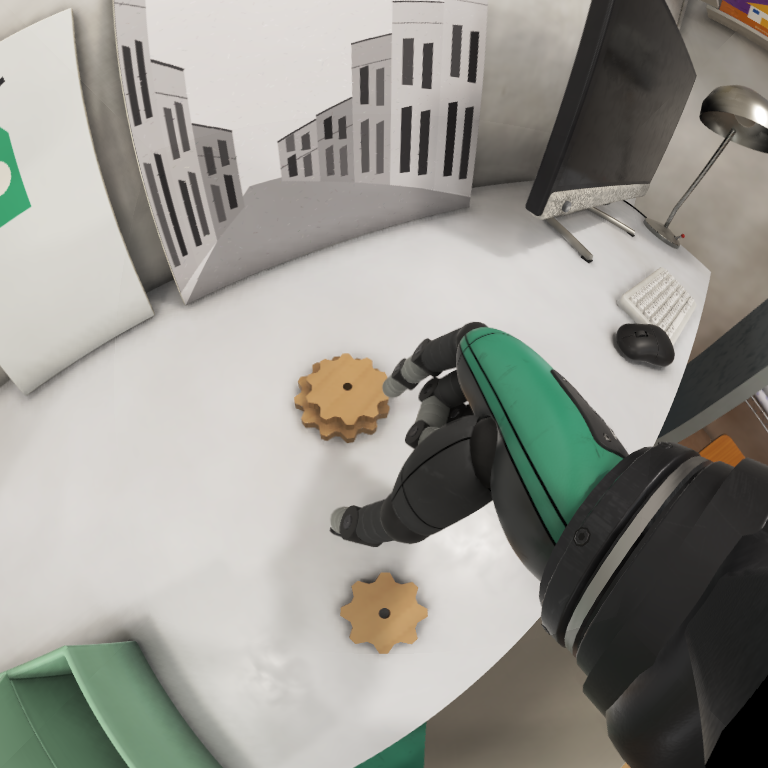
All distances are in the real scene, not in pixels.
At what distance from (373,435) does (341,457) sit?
3.3 centimetres

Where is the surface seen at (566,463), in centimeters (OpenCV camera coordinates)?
(4.3, 1.9, 7.2)

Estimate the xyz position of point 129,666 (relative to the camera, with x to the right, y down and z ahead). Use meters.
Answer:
(-0.172, 0.191, 0.129)

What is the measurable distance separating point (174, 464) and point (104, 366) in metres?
0.16

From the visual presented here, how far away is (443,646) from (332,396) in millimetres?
215

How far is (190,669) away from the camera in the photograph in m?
0.16

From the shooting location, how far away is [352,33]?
0.781ft

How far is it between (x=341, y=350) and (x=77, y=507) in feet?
0.98

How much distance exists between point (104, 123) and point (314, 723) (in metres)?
0.53

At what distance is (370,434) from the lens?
0.28m

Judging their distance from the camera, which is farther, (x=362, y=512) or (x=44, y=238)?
(x=44, y=238)

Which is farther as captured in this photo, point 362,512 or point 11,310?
point 11,310

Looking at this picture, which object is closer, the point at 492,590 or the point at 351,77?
the point at 492,590

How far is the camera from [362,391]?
0.939ft

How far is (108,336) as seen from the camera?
11.91 inches

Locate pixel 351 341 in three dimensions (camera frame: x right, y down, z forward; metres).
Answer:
(-0.032, -0.042, 0.340)

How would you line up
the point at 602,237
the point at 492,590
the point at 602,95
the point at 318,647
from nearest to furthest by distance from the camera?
the point at 318,647, the point at 492,590, the point at 602,95, the point at 602,237

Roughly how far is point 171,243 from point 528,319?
0.42m

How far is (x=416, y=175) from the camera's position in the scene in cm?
43.5

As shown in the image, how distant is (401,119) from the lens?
1.171 feet

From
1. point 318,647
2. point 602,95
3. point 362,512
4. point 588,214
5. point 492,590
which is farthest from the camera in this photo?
point 588,214

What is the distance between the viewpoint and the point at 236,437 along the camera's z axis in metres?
0.27

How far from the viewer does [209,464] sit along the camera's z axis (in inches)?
9.91
